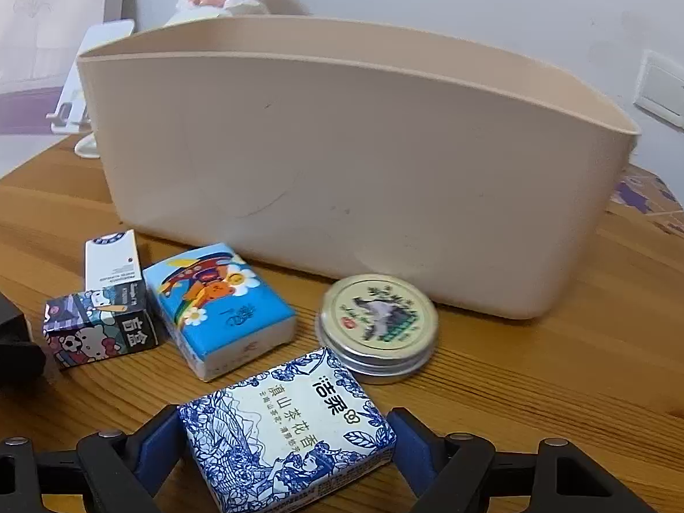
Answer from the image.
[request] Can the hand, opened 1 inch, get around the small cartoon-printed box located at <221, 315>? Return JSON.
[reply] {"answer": false}
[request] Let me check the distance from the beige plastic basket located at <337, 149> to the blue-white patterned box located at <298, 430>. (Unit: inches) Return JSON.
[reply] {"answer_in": 4.3}
